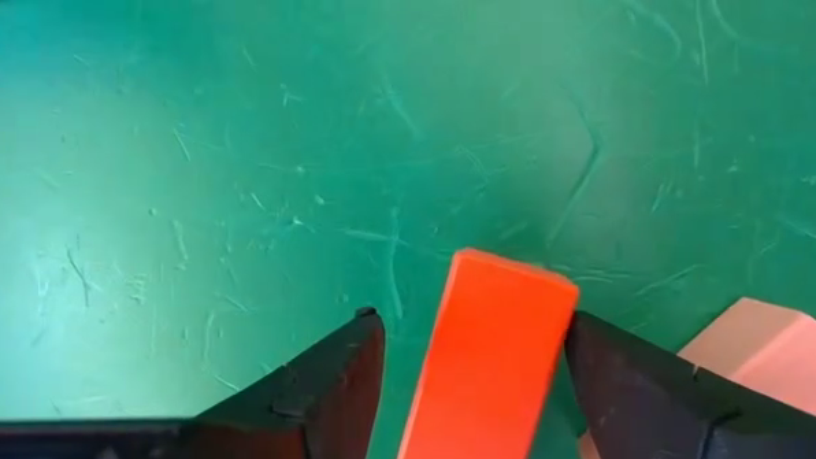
### When the tan block at (781, 359) and the red block at (482, 370) are slid together sideways, which edge of the tan block at (781, 359) makes contact, right or left?
left

### If columns are counted from the image's left edge, is the tan block at (781, 359)'s column number minus the red block at (482, 370)'s negative or positive?
positive

